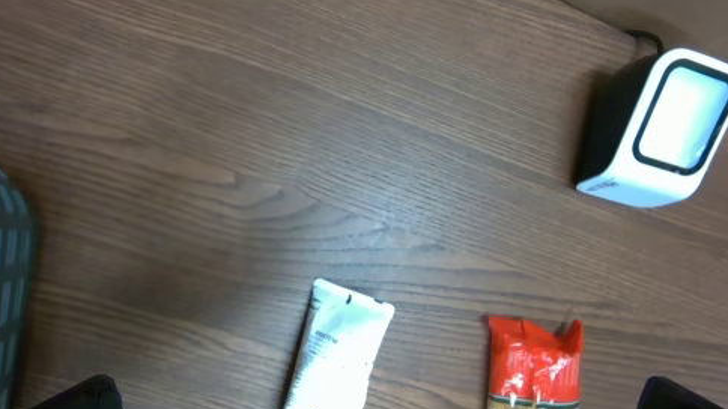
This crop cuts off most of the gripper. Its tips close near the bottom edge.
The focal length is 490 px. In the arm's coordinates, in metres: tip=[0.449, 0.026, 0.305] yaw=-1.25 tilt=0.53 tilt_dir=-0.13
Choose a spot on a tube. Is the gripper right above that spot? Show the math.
Tube: pixel (346, 322)
Spot straight below the gripper: (274, 279)
Error right in the image: about 0.057 m
Error up in the image: about -0.033 m
Image right, in the arm's axes = (cos(yaw), sin(yaw)) = (cos(-1.25), sin(-1.25)) = (0.315, -0.949)
Image up, in the arm's axes = (-sin(yaw), cos(yaw)) = (0.949, 0.315)
Move = error right * image right + error up * image up = 0.057 * (0.315, -0.949) + (-0.033) * (0.949, 0.315) = (-0.013, -0.064) m
New position = tip + move = (0.449, 0.026) + (-0.013, -0.064) = (0.436, -0.038) m
Distance to move = sqrt((-0.013)^2 + (-0.064)^2) = 0.065 m
Lined up (within 0.02 m)? 0.065 >= 0.02, so no
